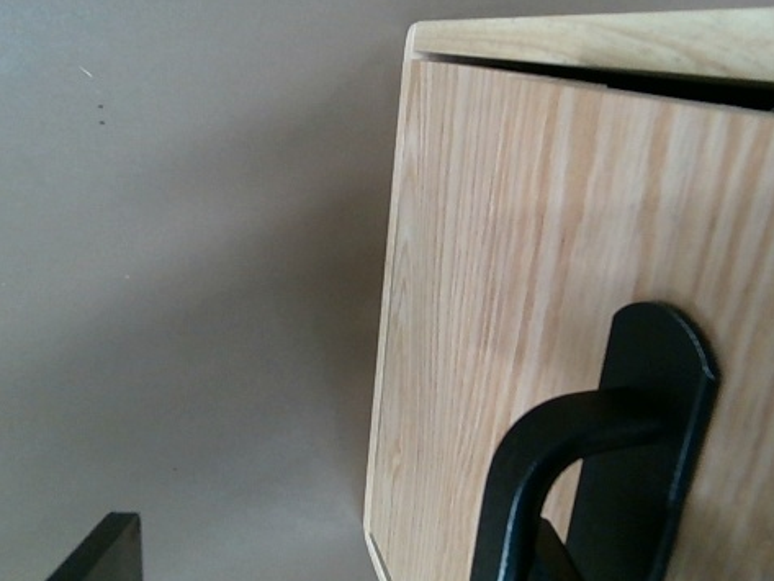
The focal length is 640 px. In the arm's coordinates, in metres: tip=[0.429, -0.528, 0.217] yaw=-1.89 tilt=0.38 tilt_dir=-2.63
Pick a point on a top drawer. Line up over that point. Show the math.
Top drawer: at (527, 313)
Spot straight below the gripper: (235, 238)
Offset right in the picture ~ 0.082 m
Offset up in the picture ~ 0.020 m (measured parallel to the ground, though from here the point appears below the landing spot)
Picture right, in the arm's axes = (cos(yaw), sin(yaw)) = (cos(-1.89), sin(-1.89)) = (-0.314, -0.949)
Picture up, in the arm's axes = (-sin(yaw), cos(yaw)) = (0.949, -0.314)
Move = offset right * picture right + offset up * picture up = 0.082 * (-0.314, -0.949) + 0.020 * (0.949, -0.314) = (-0.007, -0.084) m
New position = tip + move = (0.429, -0.528) + (-0.007, -0.084) = (0.422, -0.612) m
Length of the move = sqrt((-0.007)**2 + (-0.084)**2) = 0.084 m
Lined up already (within 0.02 m)? 0.084 >= 0.02, so no
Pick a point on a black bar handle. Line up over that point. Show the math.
Black bar handle: at (549, 434)
Spot straight below the gripper: (235, 238)
Offset right in the picture ~ 0.046 m
Offset up in the picture ~ 0.028 m (measured parallel to the ground, though from here the point appears below the landing spot)
Picture right, in the arm's axes = (cos(yaw), sin(yaw)) = (cos(-1.89), sin(-1.89)) = (-0.314, -0.949)
Picture up, in the arm's axes = (-sin(yaw), cos(yaw)) = (0.949, -0.314)
Move = offset right * picture right + offset up * picture up = 0.046 * (-0.314, -0.949) + 0.028 * (0.949, -0.314) = (0.012, -0.052) m
New position = tip + move = (0.429, -0.528) + (0.012, -0.052) = (0.441, -0.580) m
Length of the move = sqrt(0.012**2 + (-0.052)**2) = 0.053 m
Lined up already (within 0.02 m)? 0.053 >= 0.02, so no
